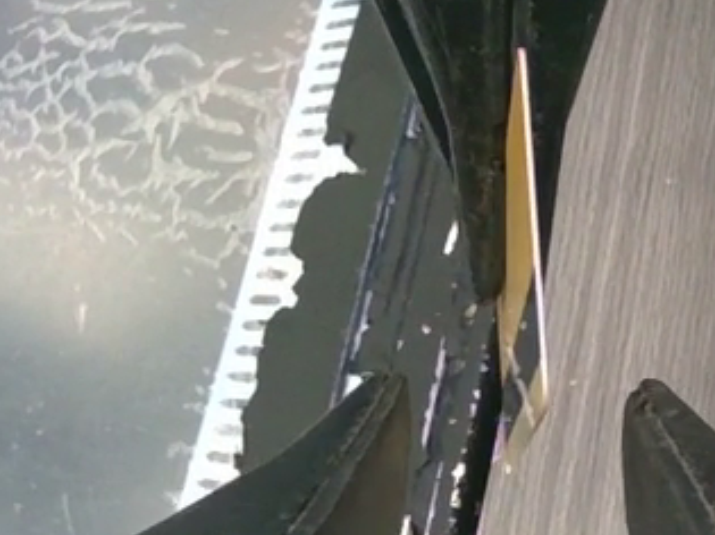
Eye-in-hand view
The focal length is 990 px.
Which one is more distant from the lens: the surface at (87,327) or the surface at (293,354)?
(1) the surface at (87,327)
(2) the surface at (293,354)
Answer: (1) the surface at (87,327)
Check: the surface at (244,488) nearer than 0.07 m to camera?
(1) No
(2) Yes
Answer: (1) No
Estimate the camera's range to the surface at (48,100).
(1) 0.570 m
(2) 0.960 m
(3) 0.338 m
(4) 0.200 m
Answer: (1) 0.570 m
